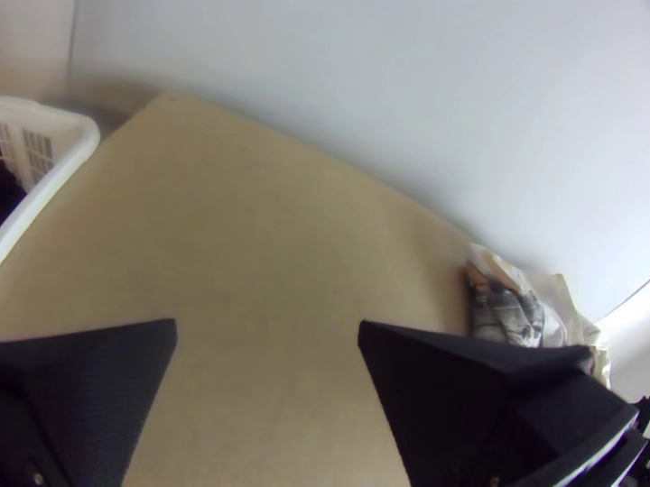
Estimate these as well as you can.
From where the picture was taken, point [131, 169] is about 29.3 centimetres away.
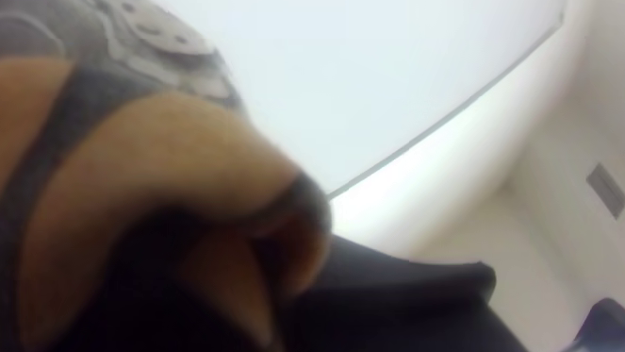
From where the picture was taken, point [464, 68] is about 50.8 centimetres away.
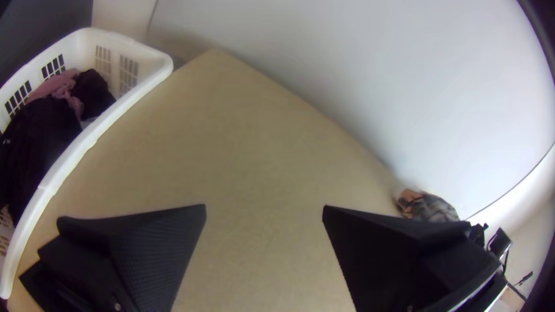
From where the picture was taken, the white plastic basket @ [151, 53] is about 32.8 centimetres away.
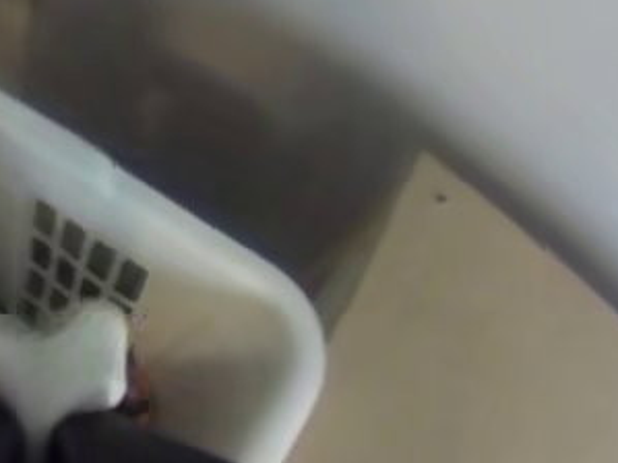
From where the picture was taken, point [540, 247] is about 48.9 centimetres away.
